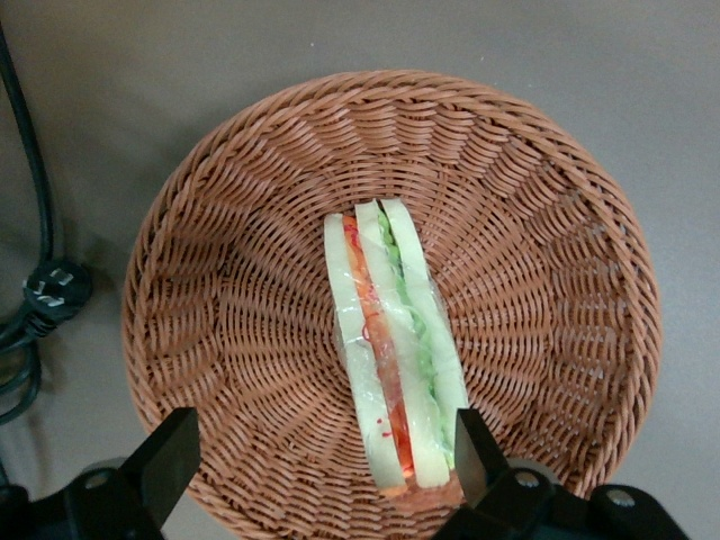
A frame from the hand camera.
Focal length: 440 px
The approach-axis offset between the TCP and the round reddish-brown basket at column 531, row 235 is 11.1cm.
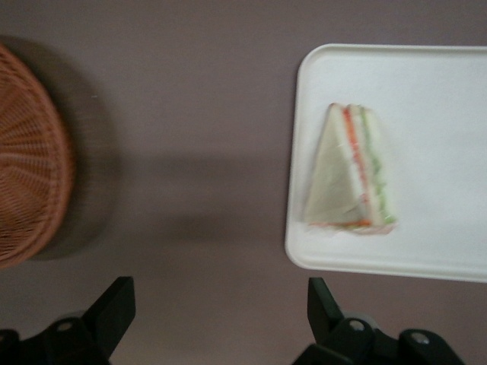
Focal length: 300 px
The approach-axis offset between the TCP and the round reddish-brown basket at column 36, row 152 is 22.1cm.
